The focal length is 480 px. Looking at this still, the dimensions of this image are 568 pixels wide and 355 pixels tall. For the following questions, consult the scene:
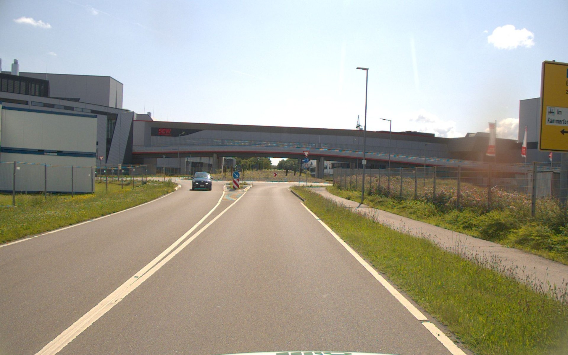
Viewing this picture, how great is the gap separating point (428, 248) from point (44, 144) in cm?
3207

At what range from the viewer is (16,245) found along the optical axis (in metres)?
9.69

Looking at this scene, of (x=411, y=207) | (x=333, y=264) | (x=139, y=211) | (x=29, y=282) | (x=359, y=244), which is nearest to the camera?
(x=29, y=282)

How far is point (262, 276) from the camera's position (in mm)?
7169

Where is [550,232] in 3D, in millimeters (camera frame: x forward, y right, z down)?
(10856, 5964, 1248)

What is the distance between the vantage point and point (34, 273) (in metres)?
7.16

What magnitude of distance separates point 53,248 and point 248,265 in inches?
168

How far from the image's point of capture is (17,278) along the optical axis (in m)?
6.71

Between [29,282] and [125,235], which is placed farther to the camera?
[125,235]

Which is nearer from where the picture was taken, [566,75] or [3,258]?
[3,258]

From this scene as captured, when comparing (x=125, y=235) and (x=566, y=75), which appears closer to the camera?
(x=125, y=235)

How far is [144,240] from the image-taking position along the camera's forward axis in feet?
35.1

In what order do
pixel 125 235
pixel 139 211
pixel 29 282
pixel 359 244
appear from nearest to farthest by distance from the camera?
pixel 29 282, pixel 359 244, pixel 125 235, pixel 139 211

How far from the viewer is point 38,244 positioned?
9.81 m

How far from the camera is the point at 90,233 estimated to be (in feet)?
38.7

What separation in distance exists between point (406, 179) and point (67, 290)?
2012 centimetres

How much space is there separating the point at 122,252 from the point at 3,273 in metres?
2.24

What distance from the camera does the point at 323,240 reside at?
10901mm

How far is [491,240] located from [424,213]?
6.49 meters

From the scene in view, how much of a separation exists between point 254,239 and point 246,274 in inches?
151

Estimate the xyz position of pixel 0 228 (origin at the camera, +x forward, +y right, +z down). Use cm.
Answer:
(1083, -654, 117)

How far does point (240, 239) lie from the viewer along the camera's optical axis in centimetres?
1101

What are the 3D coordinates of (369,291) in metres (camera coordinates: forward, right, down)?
(6.27, 1.06, 1.46)
